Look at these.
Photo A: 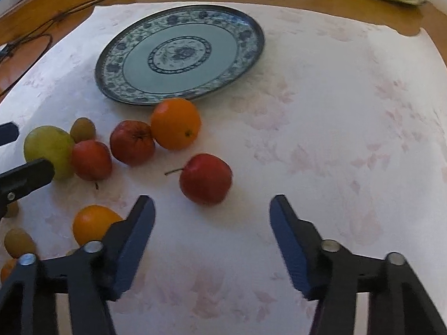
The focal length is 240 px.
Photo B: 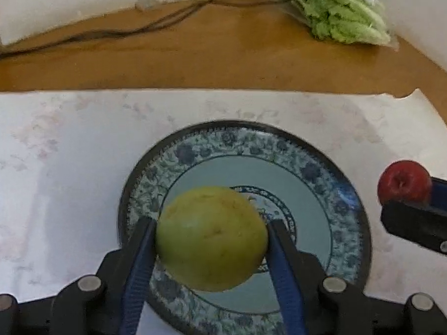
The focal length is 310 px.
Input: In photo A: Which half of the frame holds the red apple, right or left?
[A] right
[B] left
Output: B
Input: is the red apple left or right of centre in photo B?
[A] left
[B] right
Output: B
